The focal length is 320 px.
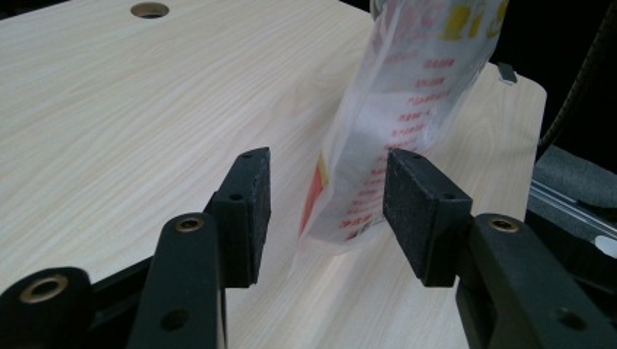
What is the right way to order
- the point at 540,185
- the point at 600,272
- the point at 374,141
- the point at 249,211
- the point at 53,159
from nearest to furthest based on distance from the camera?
the point at 249,211, the point at 374,141, the point at 53,159, the point at 600,272, the point at 540,185

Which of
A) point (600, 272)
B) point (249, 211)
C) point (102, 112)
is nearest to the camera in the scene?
point (249, 211)

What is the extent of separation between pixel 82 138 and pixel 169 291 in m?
0.284

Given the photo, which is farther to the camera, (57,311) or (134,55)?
(134,55)

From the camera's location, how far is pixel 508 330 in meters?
0.053

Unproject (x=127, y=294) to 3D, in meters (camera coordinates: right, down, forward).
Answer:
(-0.038, 0.026, 0.066)

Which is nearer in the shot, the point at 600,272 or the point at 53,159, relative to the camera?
the point at 53,159

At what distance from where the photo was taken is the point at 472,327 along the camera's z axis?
0.223 ft

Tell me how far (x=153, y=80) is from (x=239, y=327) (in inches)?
10.60

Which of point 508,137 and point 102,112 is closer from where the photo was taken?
point 102,112

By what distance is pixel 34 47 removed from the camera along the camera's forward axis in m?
0.342

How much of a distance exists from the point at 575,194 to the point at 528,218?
3.643 ft

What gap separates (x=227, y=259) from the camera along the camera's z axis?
8.2cm

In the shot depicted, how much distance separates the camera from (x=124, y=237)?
0.224 m

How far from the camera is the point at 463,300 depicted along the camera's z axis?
0.074 m

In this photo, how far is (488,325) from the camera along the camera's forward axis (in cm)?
6.6

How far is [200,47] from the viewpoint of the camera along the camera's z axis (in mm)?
387

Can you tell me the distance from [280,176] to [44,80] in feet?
0.848

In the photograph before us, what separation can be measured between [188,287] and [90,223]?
220 mm

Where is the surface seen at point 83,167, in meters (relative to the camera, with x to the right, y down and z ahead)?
(-0.182, -0.005, 0.255)

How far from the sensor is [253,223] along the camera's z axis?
0.262 feet

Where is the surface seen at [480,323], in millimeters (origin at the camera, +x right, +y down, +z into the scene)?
(37, 32, 67)

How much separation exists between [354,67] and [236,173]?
1.162ft
